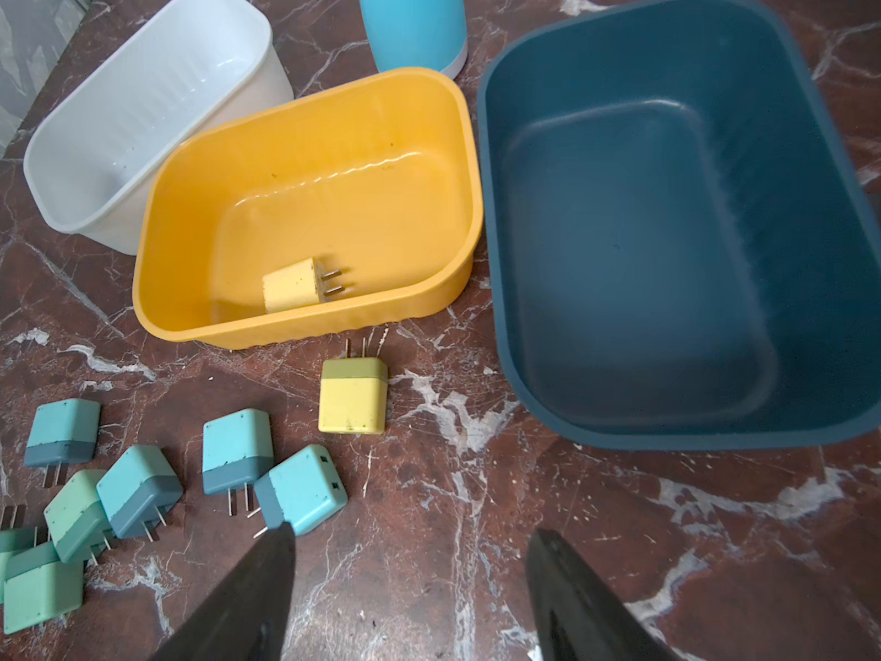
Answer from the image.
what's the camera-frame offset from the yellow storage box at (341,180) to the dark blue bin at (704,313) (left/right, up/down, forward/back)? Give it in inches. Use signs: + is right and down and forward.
(+9.3, +4.4, -4.0)
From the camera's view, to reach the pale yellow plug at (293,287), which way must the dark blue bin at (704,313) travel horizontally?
left
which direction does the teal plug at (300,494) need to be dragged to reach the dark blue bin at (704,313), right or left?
right
